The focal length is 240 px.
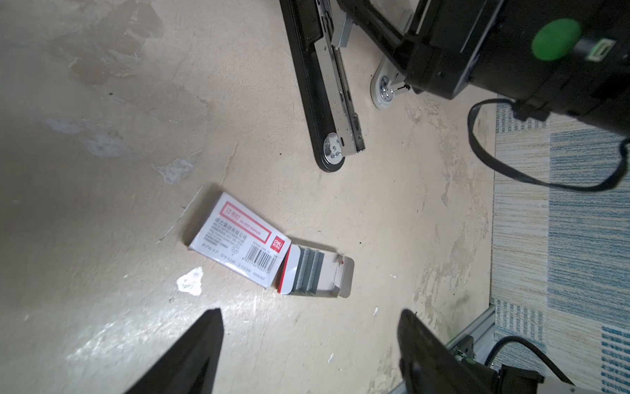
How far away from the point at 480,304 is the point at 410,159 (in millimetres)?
454

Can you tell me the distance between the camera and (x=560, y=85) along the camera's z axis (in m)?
0.114

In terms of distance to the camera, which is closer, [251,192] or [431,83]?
[431,83]

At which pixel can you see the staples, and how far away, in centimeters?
(307, 272), 21.8 centimeters

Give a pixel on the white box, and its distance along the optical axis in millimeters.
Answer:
(240, 235), 169 millimeters

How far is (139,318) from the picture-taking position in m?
0.141

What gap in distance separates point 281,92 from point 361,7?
82 millimetres

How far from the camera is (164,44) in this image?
142 millimetres

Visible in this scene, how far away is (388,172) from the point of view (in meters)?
0.309

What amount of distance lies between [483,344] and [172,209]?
756mm

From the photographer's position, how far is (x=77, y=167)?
0.120 m

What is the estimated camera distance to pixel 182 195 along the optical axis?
15.3 cm

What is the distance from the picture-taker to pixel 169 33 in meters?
0.143

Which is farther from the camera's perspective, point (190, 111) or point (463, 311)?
point (463, 311)

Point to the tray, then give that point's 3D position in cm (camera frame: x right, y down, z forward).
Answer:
(341, 279), at (2.5, 7.7, 24.3)

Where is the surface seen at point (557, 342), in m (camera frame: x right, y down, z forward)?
(0.571, 0.318, 0.594)

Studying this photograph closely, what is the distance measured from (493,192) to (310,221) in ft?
2.260

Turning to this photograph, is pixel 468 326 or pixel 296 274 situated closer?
pixel 296 274

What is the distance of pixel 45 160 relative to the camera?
11.2 cm

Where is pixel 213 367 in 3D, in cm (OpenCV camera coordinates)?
(-3.7, 5.8, 8.8)
